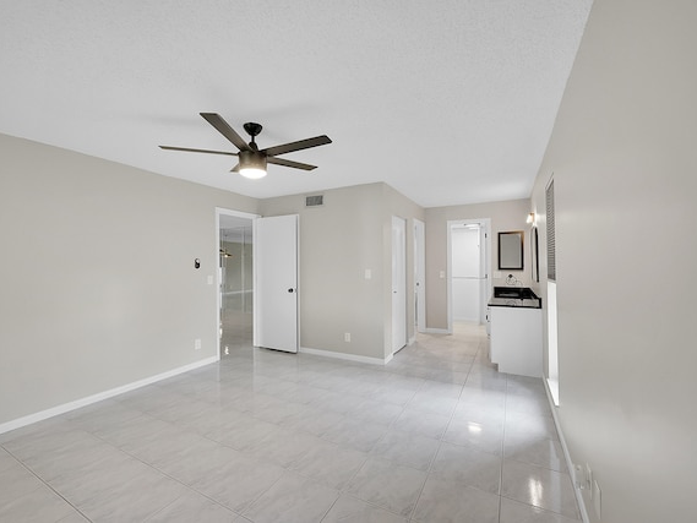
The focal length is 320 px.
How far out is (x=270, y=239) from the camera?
5.18 metres

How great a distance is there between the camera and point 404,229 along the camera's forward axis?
5372 millimetres

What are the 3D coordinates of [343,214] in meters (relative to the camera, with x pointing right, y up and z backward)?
(-0.08, 0.68, -4.63)

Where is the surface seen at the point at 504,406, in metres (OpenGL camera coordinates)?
(1.50, -1.40, -3.13)

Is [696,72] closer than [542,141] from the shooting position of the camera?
Yes

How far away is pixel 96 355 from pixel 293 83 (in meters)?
3.33

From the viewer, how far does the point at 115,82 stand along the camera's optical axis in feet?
6.40

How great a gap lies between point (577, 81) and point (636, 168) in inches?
43.0

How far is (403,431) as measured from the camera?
2648 millimetres

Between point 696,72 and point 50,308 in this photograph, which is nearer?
point 696,72

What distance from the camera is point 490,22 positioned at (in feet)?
5.03

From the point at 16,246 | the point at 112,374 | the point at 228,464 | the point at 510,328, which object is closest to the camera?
the point at 228,464

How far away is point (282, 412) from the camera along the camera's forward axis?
2.99 metres

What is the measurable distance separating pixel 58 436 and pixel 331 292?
3.24 m

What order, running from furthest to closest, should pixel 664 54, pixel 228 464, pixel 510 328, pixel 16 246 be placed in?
1. pixel 510 328
2. pixel 16 246
3. pixel 228 464
4. pixel 664 54

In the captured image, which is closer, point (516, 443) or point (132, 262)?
point (516, 443)

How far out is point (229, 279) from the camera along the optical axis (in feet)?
26.7

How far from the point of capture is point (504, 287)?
554 centimetres

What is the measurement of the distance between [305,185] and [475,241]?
16.3ft

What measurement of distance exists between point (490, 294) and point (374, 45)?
530 cm

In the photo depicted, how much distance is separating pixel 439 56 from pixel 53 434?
4008 mm

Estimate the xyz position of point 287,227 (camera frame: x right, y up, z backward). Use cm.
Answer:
(-98, 55, -501)

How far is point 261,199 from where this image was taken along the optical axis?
5.36 m
